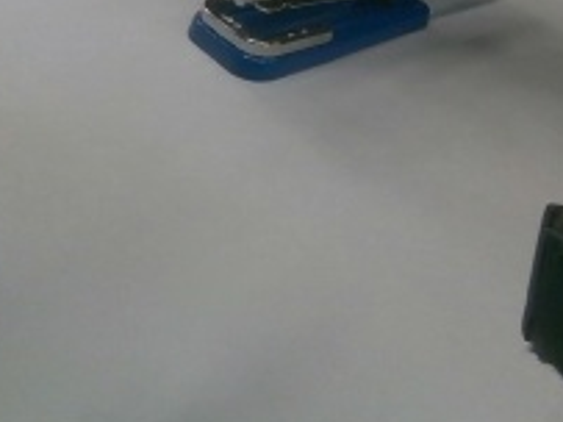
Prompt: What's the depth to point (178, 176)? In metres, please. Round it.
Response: about 0.22 m

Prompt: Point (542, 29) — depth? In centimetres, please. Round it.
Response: about 37 cm

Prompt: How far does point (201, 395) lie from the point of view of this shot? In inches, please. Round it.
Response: about 6 in

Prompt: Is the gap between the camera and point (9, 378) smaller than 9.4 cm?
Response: no

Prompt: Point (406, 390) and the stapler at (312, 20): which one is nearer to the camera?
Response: point (406, 390)

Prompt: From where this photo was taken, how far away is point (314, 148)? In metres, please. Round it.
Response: about 0.25 m

